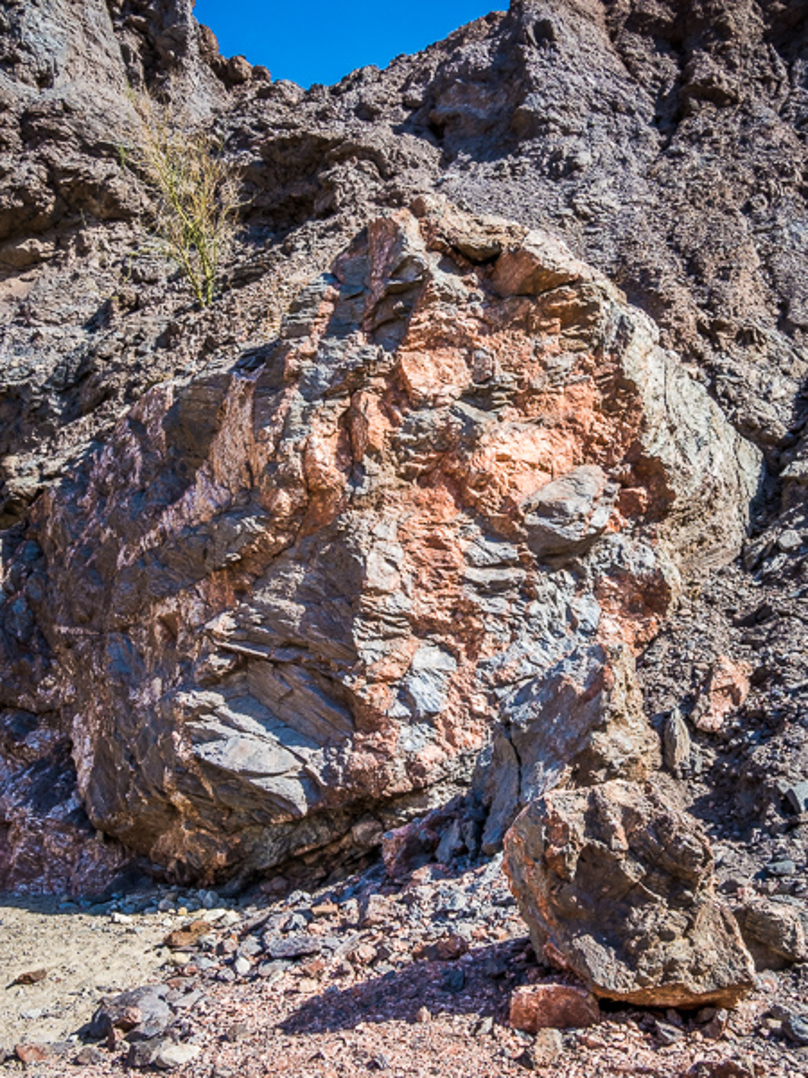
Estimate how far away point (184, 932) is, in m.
6.969
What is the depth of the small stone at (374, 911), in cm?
601.8
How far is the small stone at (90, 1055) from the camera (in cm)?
503.1
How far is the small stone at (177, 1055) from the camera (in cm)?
469.1
